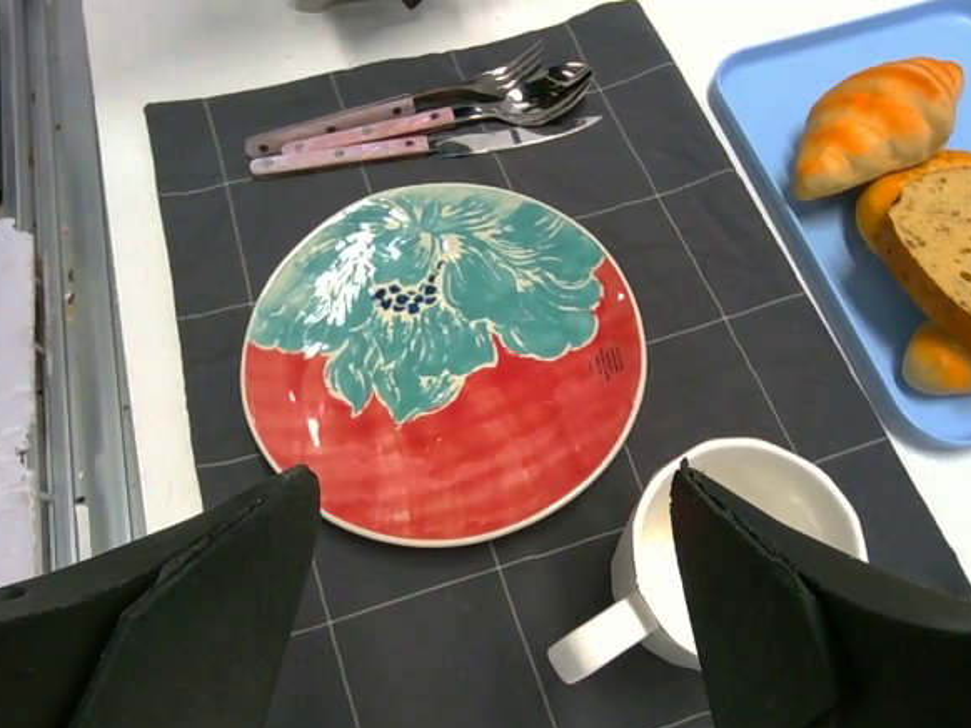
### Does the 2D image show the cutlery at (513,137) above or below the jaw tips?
above

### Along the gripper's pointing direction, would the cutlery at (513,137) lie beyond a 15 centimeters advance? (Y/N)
Y

